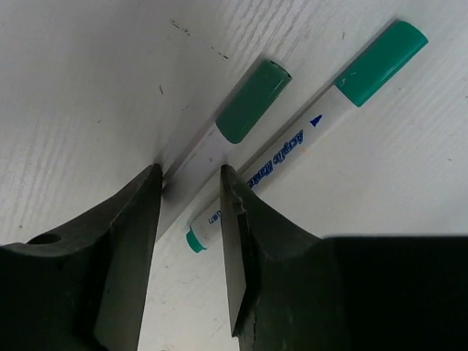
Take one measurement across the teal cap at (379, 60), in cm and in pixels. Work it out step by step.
True size: about 1.3 cm
Opposite edges: (367, 48), (393, 74)
Apparent size = sqrt((393 - 367)^2 + (74 - 48)^2) = 37 px
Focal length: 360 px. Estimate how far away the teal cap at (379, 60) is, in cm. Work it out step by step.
Distance from the camera = focal length * true size / apparent size = 360 * 1.3 / 37 = 12.6 cm
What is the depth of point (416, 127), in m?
0.15
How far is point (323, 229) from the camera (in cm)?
17.4
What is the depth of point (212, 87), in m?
0.13
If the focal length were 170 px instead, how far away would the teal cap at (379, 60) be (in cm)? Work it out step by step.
Distance from the camera = focal length * true size / apparent size = 170 * 1.3 / 37 = 6.0 cm
